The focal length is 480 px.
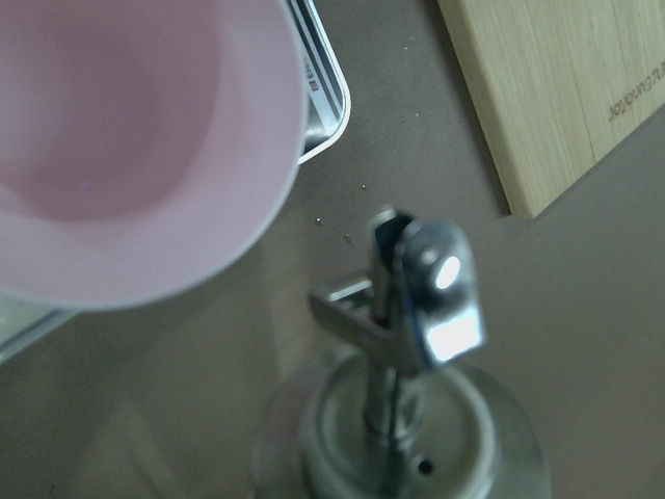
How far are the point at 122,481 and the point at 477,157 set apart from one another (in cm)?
25.7

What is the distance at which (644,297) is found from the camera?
41.6 cm

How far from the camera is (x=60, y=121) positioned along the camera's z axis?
0.472 feet

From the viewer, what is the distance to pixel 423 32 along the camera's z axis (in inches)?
9.82

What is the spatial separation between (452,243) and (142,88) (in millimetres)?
106

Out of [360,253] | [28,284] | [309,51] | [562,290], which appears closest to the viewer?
[28,284]

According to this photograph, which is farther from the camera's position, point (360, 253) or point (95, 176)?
point (360, 253)

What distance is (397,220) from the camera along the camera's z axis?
125mm

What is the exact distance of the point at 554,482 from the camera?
420 millimetres

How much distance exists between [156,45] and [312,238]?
12.7cm

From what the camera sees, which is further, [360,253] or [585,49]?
[585,49]

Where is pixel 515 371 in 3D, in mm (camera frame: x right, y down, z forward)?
(134, 91, 355)

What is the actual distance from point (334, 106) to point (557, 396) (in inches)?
12.27

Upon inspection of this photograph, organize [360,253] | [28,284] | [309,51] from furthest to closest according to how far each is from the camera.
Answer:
[360,253]
[309,51]
[28,284]

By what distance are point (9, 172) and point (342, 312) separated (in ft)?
0.348

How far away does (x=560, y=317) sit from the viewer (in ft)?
1.198

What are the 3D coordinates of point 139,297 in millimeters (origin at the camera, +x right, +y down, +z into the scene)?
(-37, 10, 92)

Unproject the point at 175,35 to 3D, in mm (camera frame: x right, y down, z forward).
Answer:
(-43, -57, 129)

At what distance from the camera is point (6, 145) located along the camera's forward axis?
0.138 m

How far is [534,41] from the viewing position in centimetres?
26.5

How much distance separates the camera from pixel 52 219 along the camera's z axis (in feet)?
0.405

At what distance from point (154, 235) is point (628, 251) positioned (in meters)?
0.389

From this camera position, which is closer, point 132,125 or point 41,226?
point 41,226
